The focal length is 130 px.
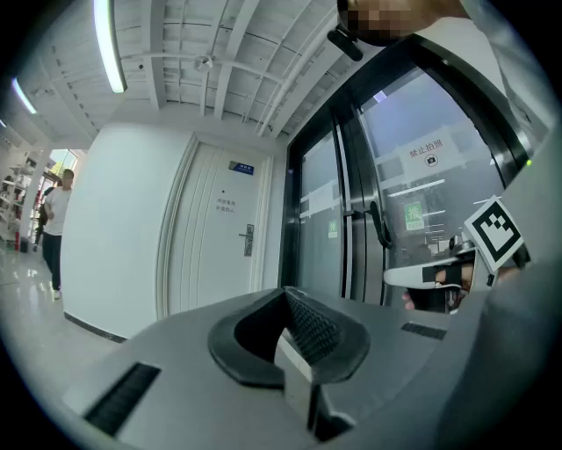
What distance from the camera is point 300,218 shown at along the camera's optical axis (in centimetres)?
144.4

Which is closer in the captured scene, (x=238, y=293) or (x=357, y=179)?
(x=357, y=179)

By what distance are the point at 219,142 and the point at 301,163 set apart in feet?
3.415

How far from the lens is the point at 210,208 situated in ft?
4.049

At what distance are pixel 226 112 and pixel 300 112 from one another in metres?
1.013

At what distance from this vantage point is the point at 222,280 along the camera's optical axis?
117.8cm

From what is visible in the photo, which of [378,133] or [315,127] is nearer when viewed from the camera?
[378,133]

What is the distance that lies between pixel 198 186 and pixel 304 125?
1478mm

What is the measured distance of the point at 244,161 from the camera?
1.470m

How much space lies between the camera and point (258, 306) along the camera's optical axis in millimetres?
76

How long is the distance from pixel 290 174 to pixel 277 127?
72.1 centimetres

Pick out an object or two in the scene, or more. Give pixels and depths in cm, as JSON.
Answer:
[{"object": "door lock", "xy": [248, 240], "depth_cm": 135.8}, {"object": "white door", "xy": [212, 254], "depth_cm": 117.9}]

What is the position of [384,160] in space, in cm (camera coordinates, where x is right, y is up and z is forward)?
(65.9, 41.4, 68.8)

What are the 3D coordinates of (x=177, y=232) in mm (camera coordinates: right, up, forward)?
(-989, -80, 1062)

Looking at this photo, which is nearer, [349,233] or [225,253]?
[349,233]

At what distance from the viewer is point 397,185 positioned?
0.607 m

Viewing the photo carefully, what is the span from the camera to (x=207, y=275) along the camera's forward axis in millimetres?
1127

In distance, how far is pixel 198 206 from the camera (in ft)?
3.874
